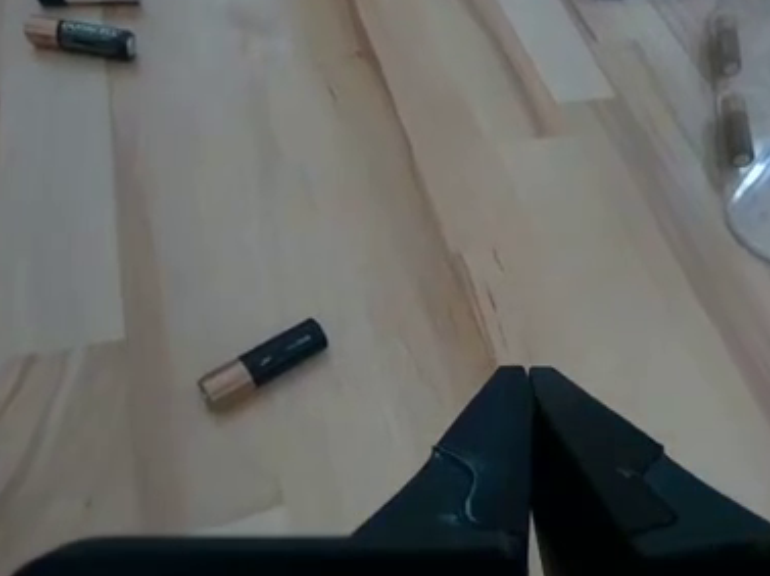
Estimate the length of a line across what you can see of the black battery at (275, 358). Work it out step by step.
True span ≈ 4.9 cm
Edges: (202, 398), (323, 333)
Span in pixels = √((323 − 202)² + (398 − 333)²) = 137 px
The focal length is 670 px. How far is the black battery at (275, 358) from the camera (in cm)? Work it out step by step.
Depth = focal length × true span / span in pixels = 670 × 4.9 / 137 = 24.0 cm
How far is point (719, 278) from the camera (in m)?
0.329
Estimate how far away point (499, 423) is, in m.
0.080
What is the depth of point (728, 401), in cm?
29.1
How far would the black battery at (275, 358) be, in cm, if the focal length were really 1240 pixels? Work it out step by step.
Depth = focal length × true span / span in pixels = 1240 × 4.9 / 137 = 44.4 cm
